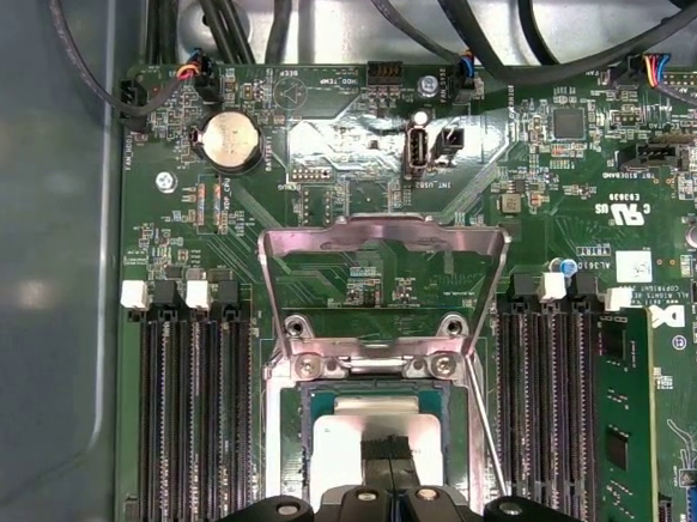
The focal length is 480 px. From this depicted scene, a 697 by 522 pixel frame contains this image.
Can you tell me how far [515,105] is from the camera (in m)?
0.173

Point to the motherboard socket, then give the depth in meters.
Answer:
(367,363), 0.162 meters

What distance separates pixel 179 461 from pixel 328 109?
13.5 cm

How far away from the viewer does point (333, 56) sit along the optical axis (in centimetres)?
18.9

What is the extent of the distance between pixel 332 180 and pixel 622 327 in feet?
0.354

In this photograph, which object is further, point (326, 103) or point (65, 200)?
point (326, 103)

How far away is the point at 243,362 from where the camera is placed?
0.165 meters

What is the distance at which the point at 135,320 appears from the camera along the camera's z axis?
0.157 meters

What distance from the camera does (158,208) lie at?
0.171m

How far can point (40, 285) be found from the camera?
13.1cm

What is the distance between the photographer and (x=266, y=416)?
0.164 meters

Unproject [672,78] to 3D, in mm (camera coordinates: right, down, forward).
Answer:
(121, -68, 174)

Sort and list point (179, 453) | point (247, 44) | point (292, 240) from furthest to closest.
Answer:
point (247, 44)
point (179, 453)
point (292, 240)

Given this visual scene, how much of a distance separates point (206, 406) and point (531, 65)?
0.581 ft

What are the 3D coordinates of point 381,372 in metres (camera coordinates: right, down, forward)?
(0.011, 0.038, 0.162)

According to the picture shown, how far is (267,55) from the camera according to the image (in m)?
0.187

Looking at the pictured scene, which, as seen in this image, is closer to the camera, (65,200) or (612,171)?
(65,200)

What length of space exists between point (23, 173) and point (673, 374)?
0.708 feet
